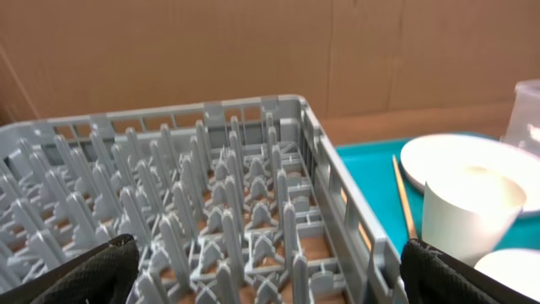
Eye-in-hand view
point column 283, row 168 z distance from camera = 42.3 cm
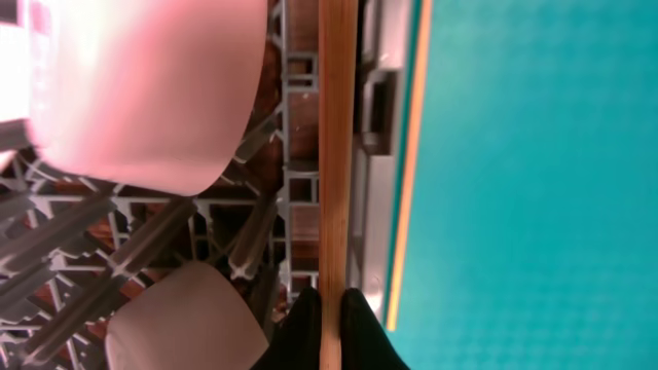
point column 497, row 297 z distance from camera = 26.0 cm
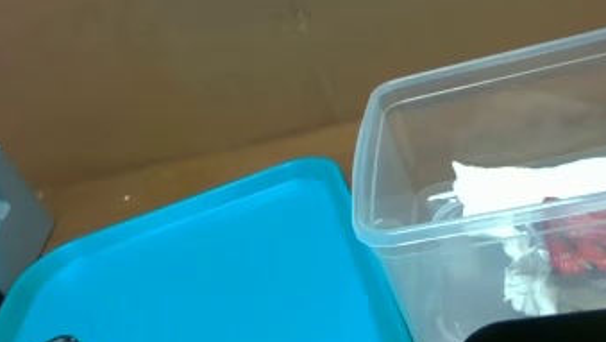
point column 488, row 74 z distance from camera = 38.8 cm
